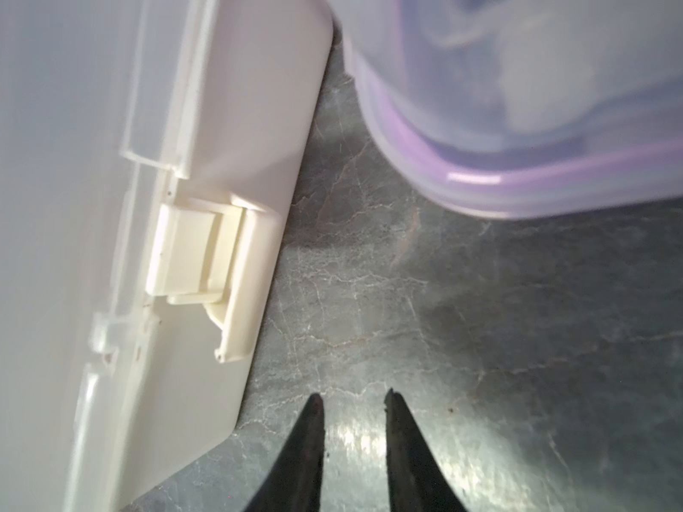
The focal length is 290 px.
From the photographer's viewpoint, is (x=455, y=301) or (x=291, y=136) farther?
(x=291, y=136)

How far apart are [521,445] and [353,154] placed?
0.13m

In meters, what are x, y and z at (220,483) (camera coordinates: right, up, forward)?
(-0.081, -0.142, 0.196)

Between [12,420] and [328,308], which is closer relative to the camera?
[12,420]

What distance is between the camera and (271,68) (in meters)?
0.12

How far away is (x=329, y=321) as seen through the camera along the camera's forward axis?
0.491 feet

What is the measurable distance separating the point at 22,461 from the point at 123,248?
0.07 meters

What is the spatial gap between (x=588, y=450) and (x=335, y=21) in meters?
0.20

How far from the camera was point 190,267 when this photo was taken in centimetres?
11.0

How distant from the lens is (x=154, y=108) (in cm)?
9.6

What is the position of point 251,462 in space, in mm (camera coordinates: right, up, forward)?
(-55, -118, 180)

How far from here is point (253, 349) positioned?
175mm

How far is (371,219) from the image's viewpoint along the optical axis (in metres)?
0.14

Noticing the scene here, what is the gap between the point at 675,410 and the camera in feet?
0.27

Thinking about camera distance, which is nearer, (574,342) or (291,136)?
(574,342)

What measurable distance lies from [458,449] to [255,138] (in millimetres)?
147

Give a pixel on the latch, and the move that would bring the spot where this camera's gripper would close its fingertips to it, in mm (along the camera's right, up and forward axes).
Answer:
(197, 262), offset (-59, 47, 16)

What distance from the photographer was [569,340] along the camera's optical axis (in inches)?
3.74
